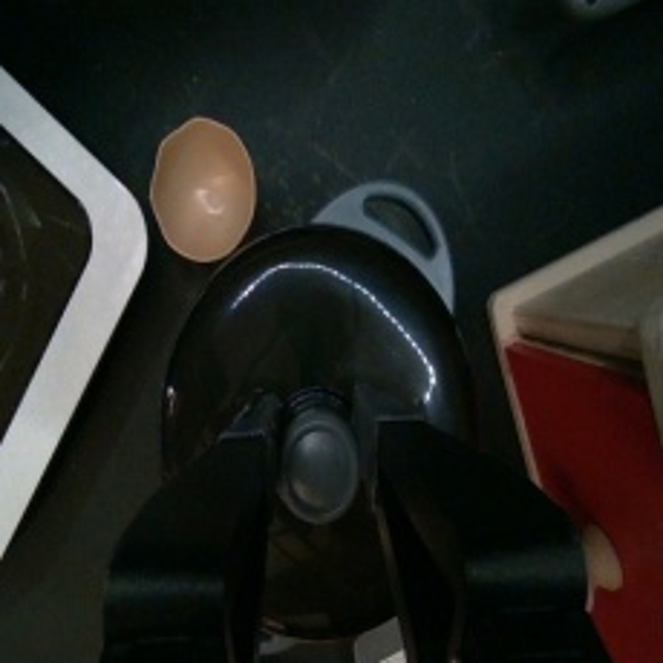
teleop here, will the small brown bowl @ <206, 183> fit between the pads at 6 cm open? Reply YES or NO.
YES
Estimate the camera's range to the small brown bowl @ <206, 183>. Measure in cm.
19.8 cm
